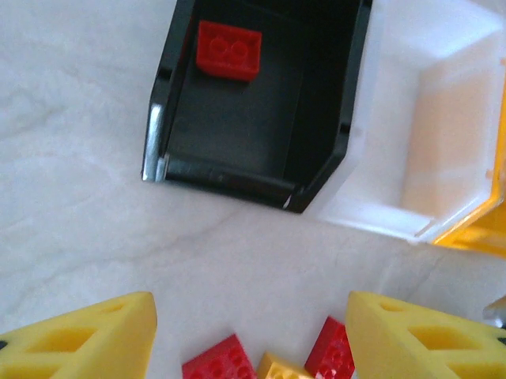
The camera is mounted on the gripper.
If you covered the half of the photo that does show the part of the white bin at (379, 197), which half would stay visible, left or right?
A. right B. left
B

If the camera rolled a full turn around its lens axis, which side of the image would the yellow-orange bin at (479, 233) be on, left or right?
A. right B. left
A

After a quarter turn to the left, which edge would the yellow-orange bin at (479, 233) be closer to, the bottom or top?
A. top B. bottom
A

